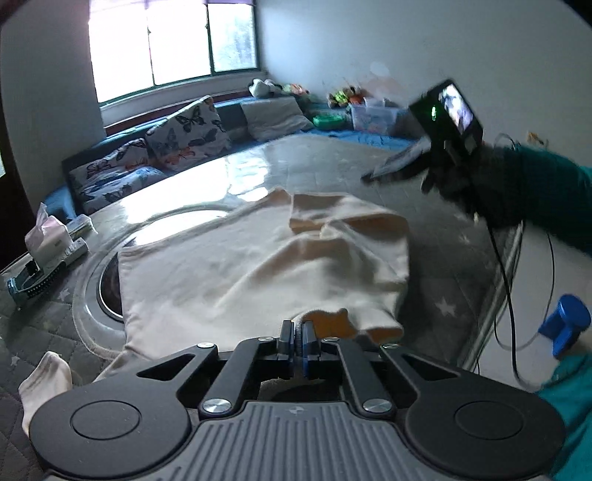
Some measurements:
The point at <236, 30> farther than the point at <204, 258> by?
208 cm.
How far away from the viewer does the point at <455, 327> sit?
22 cm.
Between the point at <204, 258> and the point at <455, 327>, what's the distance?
29 cm.
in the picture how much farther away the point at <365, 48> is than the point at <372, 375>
182 cm.
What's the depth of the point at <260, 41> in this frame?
264 cm.
